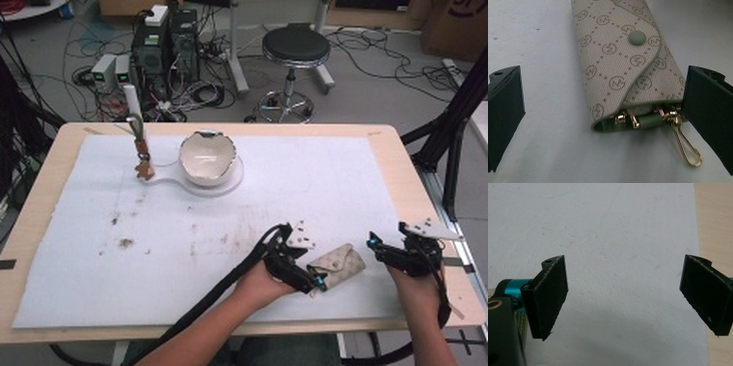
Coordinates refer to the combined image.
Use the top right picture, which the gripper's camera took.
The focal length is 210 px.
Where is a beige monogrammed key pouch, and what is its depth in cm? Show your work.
Location: (618, 63)
Edges: (579, 57), (659, 35)
Size in the image = √((659 − 579)² + (57 − 35)²) = 83 px
True size ≈ 5.9 cm
Depth = focal length × true size / size in the image = 210 × 5.9 / 83 = 14.9 cm
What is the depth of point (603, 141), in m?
0.129
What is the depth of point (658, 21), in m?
0.205
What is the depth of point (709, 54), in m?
0.181
